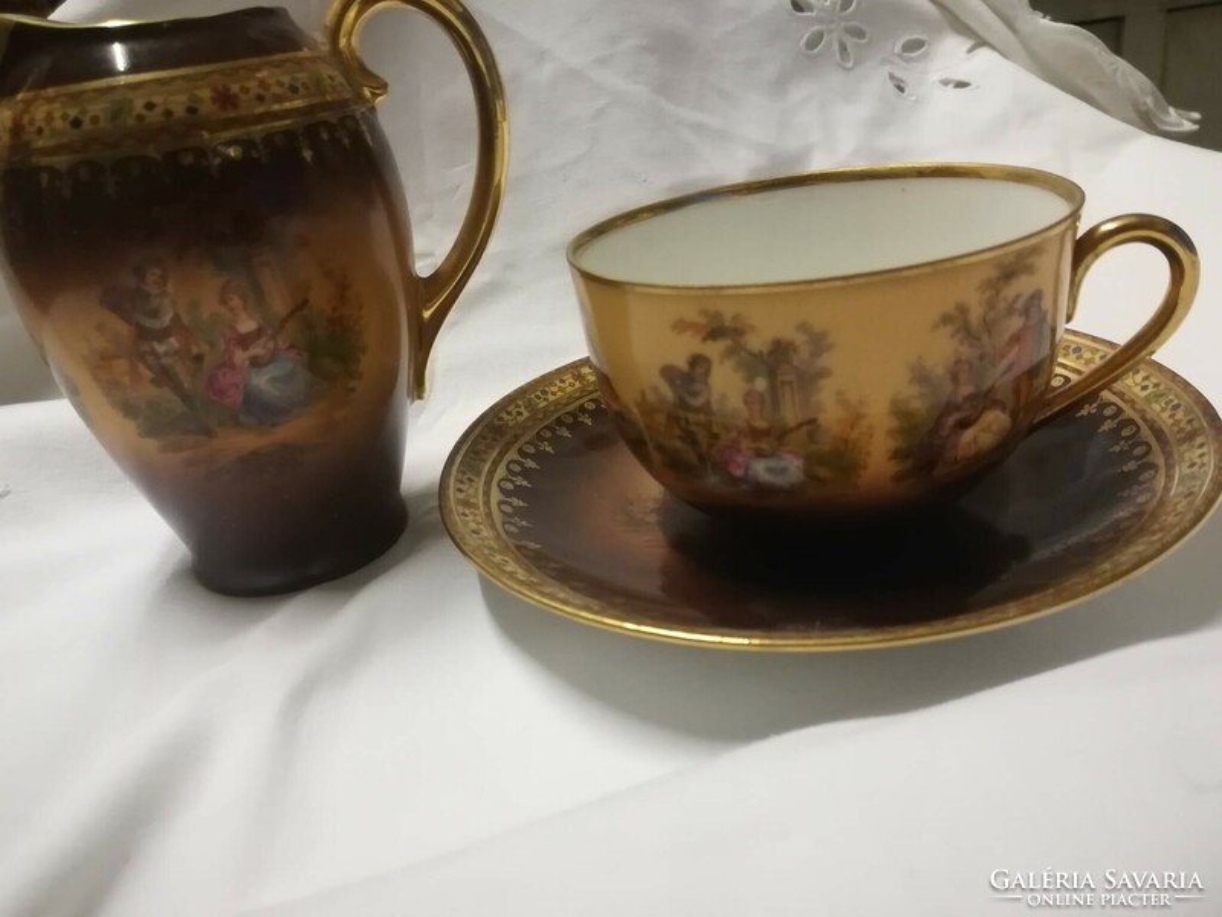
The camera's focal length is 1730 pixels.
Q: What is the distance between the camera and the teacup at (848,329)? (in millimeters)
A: About 306 mm
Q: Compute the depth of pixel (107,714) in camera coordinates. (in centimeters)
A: About 34.2 cm
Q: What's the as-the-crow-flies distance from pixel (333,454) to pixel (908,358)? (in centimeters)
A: About 12.6 cm
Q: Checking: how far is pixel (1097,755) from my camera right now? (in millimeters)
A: About 278 mm
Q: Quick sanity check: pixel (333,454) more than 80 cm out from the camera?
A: No
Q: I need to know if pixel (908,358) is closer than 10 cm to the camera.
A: No
